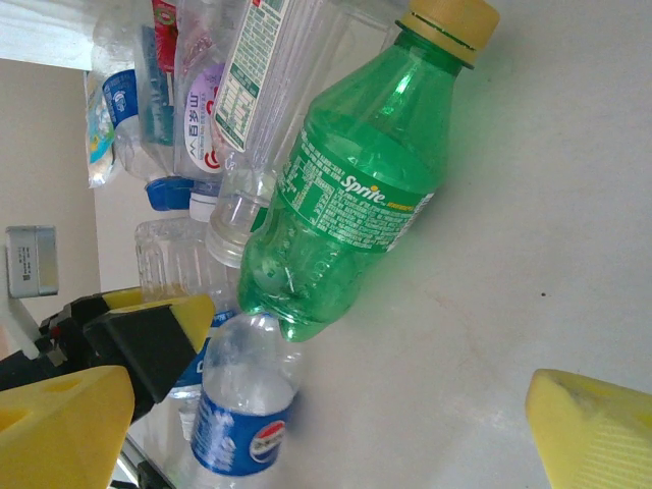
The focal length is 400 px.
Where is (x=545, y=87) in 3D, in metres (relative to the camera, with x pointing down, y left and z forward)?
(-0.057, -0.081, 0.145)

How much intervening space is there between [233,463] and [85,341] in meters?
0.119

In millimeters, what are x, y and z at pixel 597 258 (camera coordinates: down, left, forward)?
(5, -94, 136)

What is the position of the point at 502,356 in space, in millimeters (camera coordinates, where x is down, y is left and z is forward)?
(45, -73, 162)

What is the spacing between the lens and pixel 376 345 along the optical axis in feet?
0.694

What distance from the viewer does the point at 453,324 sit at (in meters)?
0.178

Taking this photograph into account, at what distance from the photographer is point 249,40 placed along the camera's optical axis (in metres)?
0.174

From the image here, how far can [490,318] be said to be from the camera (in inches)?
6.51

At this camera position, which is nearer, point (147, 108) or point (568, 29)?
point (568, 29)

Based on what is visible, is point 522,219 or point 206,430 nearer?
point 522,219

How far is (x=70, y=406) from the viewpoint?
0.242ft

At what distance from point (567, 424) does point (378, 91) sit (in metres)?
0.112

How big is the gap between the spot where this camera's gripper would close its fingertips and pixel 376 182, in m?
0.074

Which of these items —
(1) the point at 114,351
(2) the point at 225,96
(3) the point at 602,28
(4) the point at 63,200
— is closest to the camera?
(3) the point at 602,28

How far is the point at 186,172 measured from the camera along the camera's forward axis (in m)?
0.249

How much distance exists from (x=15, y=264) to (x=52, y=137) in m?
0.481

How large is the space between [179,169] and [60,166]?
0.486 m

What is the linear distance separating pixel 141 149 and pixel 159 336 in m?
0.161

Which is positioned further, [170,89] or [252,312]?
[170,89]

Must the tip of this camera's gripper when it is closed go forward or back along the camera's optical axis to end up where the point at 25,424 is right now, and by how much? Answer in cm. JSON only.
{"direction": "back", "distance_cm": 2.9}

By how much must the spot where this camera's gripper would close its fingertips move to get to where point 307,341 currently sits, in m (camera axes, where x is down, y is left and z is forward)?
(0.028, 0.012, 0.159)

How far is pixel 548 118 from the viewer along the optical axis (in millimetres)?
145

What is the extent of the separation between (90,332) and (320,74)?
0.178 m

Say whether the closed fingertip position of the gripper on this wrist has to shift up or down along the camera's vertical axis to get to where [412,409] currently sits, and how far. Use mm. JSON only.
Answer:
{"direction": "down", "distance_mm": 48}

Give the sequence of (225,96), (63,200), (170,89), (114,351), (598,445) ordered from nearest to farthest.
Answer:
(598,445) < (225,96) < (114,351) < (170,89) < (63,200)

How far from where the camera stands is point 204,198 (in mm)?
259

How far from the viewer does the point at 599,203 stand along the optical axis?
0.135 metres
